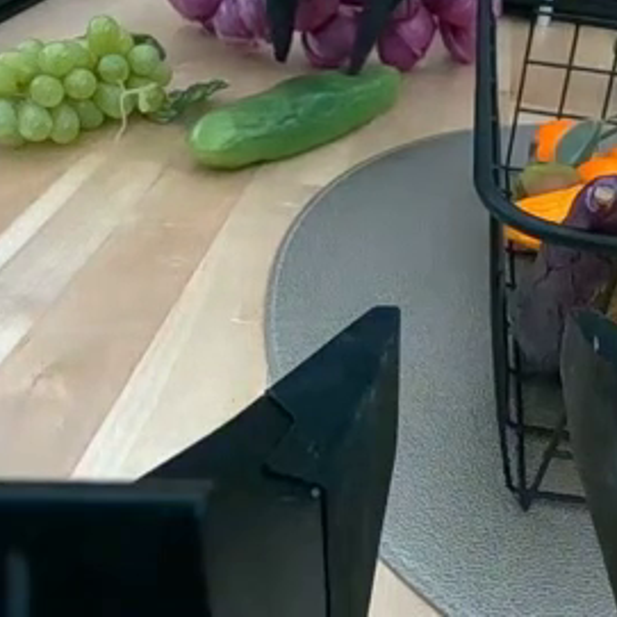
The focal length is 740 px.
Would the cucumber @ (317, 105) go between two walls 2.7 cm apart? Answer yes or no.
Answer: No
